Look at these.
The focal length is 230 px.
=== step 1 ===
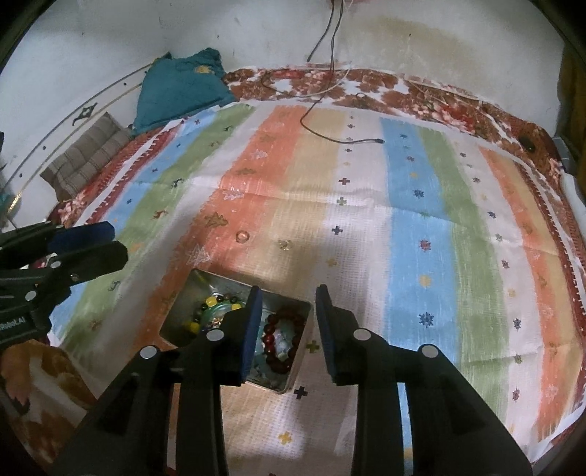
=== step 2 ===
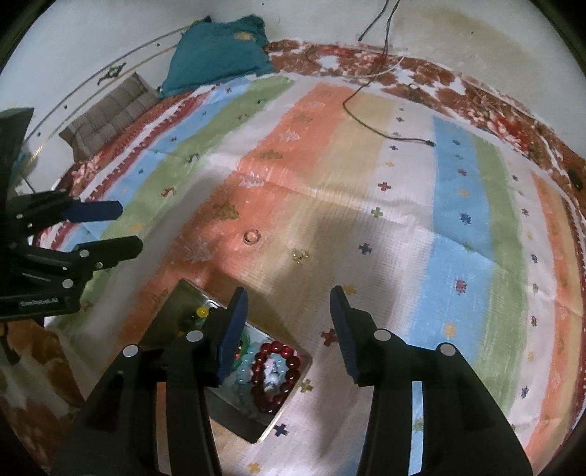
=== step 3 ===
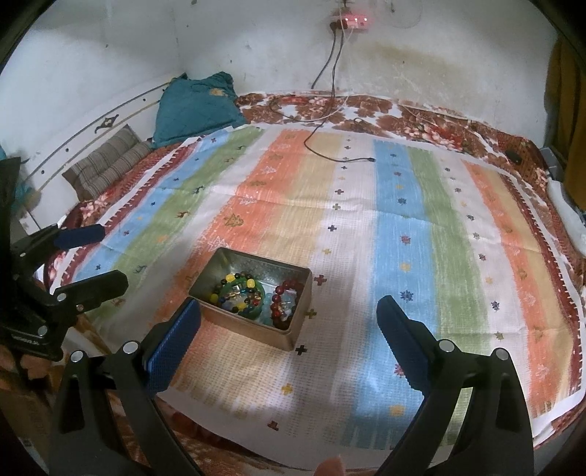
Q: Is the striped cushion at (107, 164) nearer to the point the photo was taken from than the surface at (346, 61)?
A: Yes
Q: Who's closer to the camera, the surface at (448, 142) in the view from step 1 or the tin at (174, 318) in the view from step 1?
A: The tin at (174, 318) in the view from step 1
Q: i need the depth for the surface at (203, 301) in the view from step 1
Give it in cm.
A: Roughly 26.2cm
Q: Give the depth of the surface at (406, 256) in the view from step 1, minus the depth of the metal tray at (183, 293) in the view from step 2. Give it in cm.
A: 9.5cm
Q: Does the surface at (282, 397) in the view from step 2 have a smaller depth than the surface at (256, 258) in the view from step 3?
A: Yes
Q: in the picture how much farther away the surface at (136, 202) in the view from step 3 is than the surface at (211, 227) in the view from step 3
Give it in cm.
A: Roughly 9.7cm
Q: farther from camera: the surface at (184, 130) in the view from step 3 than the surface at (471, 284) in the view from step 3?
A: Yes
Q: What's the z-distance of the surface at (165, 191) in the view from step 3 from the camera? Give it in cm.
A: Roughly 53.9cm
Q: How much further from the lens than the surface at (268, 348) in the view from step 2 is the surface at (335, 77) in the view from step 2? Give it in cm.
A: Roughly 32.9cm
